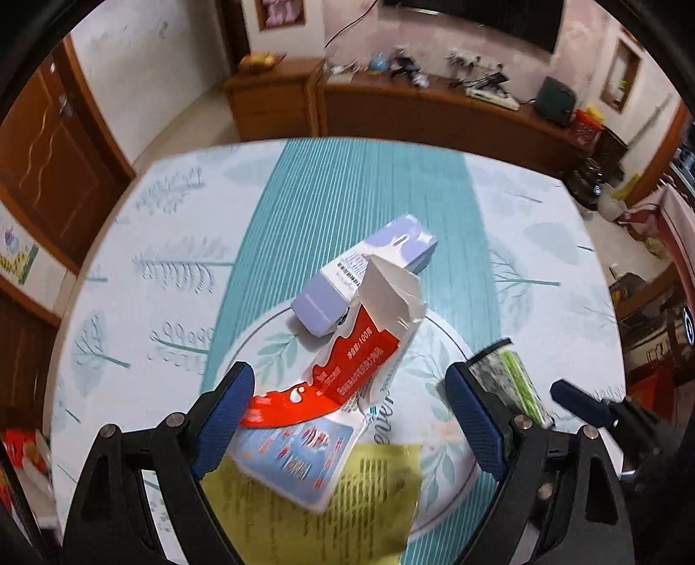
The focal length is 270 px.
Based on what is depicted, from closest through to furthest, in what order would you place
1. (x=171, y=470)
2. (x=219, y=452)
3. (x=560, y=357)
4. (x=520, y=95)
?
(x=171, y=470) < (x=219, y=452) < (x=560, y=357) < (x=520, y=95)

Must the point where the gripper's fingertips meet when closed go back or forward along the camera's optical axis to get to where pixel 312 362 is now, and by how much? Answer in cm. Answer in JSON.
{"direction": "forward", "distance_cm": 3.6}

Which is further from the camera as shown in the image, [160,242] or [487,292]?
[160,242]

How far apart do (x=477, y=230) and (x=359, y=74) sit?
1.498m

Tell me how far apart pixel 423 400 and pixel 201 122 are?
2.485 meters

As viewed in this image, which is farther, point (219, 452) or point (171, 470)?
point (219, 452)

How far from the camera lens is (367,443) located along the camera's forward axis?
0.479 ft

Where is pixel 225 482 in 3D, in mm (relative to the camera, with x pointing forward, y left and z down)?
(126, 77, 119)

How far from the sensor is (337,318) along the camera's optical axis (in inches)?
6.49

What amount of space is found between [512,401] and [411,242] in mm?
130

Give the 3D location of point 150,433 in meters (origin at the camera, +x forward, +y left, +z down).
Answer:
(0.061, 0.064, 0.046)

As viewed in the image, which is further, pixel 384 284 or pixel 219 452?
pixel 384 284

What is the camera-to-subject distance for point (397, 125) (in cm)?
122.4

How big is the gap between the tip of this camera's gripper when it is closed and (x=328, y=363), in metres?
0.026

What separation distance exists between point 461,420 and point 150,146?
2478 mm

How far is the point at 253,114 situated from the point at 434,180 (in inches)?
52.34

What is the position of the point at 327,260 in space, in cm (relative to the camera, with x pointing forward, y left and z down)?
(21.8, 1.5, -2.8)

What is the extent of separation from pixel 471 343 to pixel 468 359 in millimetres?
13

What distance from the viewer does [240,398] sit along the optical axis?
0.100 metres

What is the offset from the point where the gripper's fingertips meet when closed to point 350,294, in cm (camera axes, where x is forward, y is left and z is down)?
(3.4, -0.3, -3.4)

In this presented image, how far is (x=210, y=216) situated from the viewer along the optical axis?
247 mm

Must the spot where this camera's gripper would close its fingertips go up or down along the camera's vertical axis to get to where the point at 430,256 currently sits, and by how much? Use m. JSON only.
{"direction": "up", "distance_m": 0.064}

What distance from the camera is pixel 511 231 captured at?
9.04 inches

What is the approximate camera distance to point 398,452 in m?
0.136

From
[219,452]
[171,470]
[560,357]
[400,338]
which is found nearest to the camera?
[171,470]

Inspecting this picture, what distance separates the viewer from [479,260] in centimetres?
21.5

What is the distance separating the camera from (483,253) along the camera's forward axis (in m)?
0.218
